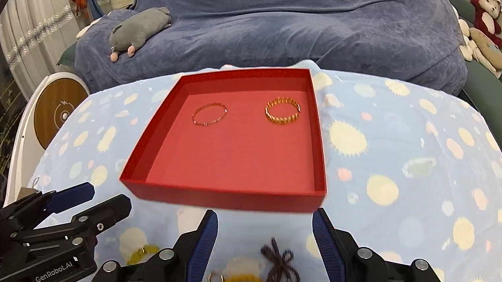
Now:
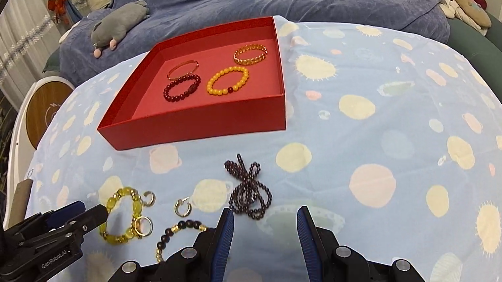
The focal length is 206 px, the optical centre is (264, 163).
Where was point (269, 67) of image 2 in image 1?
[303, 131]
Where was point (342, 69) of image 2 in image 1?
[372, 142]
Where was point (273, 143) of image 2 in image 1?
[304, 226]
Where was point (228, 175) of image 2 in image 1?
[262, 256]
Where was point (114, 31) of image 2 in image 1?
[134, 38]
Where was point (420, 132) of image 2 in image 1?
[432, 216]
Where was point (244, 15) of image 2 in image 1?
[268, 42]
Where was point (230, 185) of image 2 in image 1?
[262, 264]
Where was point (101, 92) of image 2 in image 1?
[118, 113]
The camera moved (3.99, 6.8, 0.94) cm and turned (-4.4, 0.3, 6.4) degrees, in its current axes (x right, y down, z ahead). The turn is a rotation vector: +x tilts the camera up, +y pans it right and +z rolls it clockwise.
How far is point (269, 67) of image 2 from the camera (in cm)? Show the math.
Match in image 1: (303, 131)
Lens distortion: too large to triangulate
Estimated depth ≈ 28.3 cm
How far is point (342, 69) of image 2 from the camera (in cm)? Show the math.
Match in image 1: (372, 142)
Lens distortion: too large to triangulate
Estimated depth ≈ 26.7 cm
